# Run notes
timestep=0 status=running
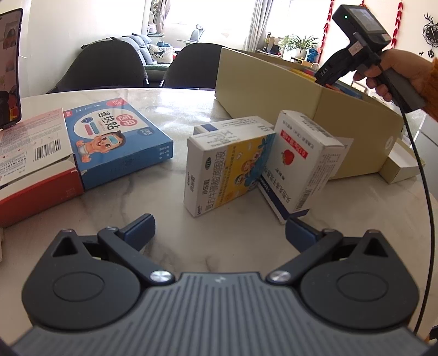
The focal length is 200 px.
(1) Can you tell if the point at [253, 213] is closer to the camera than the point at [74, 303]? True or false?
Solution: false
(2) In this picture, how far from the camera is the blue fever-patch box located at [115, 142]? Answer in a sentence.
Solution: It's roughly 7.4 inches from the lens.
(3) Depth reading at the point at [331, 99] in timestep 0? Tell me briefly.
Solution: Maybe 6.2 inches.
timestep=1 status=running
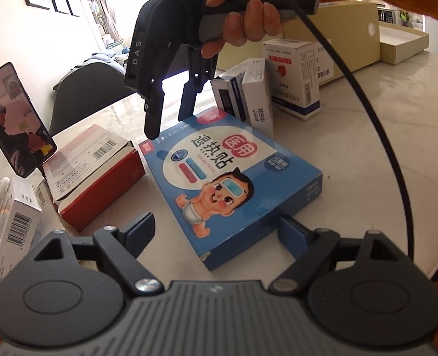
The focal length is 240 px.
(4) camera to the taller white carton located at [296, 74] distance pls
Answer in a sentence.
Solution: It's roughly 8.4 inches from the lens.
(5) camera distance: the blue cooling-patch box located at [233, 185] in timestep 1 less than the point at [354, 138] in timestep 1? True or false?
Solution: true
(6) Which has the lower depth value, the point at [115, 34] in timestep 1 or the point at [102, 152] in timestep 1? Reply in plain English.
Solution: The point at [102, 152] in timestep 1, by the look of it.
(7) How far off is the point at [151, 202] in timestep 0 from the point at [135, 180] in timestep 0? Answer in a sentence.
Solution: It's about 1.3 inches.
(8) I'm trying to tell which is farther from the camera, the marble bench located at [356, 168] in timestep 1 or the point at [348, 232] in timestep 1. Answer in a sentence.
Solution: It's the marble bench located at [356, 168] in timestep 1.
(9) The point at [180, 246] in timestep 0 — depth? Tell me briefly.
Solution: Roughly 5.6 inches.
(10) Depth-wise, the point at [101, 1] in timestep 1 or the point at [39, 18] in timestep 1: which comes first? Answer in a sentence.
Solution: The nearer one is the point at [39, 18] in timestep 1.
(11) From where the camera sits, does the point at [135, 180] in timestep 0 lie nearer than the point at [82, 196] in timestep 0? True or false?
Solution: false
